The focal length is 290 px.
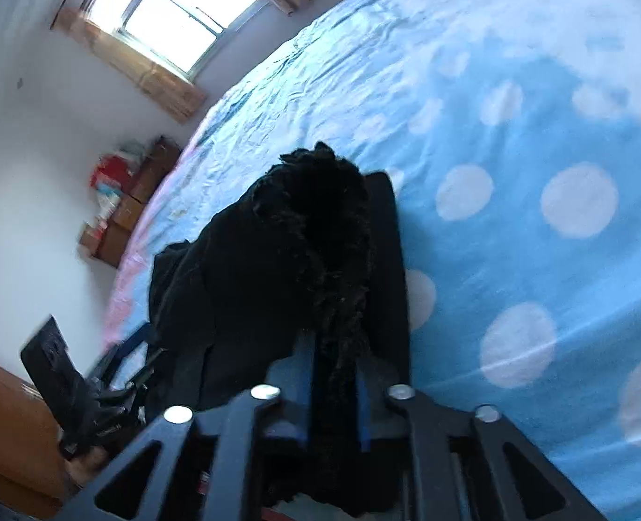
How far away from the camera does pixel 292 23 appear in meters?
1.580

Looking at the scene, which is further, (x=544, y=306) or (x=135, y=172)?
(x=135, y=172)

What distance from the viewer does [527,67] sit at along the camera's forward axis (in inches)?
3.80

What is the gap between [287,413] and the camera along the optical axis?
0.071m

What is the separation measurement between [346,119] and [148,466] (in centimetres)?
26.6

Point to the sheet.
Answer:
[536, 127]

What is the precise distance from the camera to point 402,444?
0.060 m

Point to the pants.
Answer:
[321, 220]

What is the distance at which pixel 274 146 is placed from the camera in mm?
334

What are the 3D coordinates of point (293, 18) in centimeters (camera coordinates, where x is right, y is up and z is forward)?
(-21.3, 178.0, 154.6)

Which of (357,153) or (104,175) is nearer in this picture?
(357,153)

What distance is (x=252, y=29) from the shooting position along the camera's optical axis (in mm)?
1611

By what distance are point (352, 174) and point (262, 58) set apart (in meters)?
2.327

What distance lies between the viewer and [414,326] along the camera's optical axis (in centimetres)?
10.7

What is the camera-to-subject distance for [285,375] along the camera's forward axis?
0.088m

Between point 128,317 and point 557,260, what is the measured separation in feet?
2.207

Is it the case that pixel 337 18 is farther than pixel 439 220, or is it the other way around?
pixel 337 18

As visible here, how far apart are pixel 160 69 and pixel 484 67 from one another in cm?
255.9

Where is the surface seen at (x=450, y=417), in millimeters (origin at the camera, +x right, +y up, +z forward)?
(36, -44, 66)
